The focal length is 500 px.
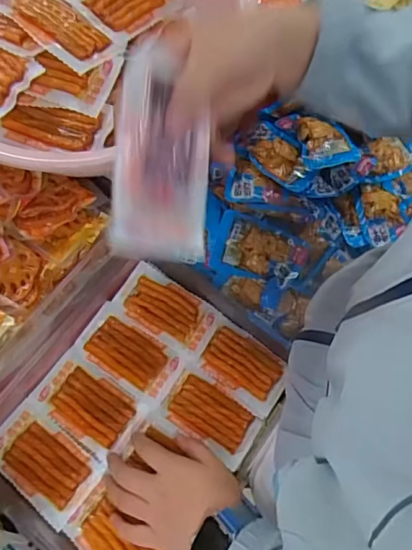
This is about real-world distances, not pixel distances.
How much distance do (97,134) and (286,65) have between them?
7.80 inches

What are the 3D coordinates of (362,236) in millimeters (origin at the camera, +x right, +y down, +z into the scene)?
(182, -45, 574)

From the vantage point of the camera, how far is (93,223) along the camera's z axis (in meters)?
0.50

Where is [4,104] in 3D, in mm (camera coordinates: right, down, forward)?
(-180, -152, 429)

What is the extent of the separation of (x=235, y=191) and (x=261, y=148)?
0.06m

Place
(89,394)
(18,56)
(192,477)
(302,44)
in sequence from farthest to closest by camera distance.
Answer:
(89,394) → (192,477) → (18,56) → (302,44)

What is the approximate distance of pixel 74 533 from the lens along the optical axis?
20.53 inches

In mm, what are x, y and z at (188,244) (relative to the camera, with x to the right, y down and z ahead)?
(-11, -20, 313)

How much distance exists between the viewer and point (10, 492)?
0.54 meters

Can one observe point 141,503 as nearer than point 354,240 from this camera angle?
Yes

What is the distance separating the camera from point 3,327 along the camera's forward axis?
447 mm

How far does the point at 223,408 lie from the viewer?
0.56 meters

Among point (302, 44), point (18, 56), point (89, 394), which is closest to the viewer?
point (302, 44)

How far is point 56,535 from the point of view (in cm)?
52.1

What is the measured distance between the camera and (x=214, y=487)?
478 millimetres

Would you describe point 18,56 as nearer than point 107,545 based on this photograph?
Yes

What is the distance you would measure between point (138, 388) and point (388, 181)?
0.38 m

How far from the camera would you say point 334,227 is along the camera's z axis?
0.57 m

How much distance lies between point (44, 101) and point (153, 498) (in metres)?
0.39

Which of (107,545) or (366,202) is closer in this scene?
(107,545)

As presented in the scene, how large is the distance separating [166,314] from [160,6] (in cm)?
34.1

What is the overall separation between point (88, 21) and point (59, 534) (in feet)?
1.67

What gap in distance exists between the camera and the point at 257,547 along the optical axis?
0.42 m
